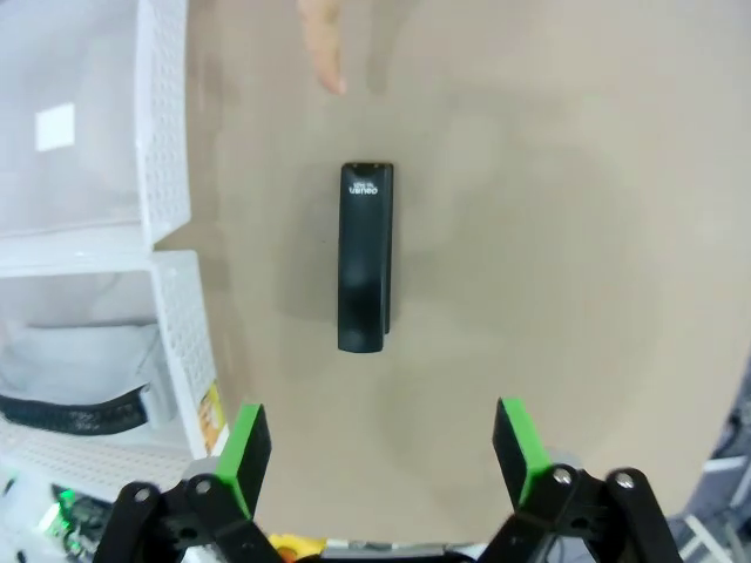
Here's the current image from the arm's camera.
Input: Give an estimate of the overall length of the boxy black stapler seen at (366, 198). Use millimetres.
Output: 111 mm
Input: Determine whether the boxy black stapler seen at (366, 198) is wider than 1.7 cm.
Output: yes
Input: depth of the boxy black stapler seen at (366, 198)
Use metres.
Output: 0.240 m
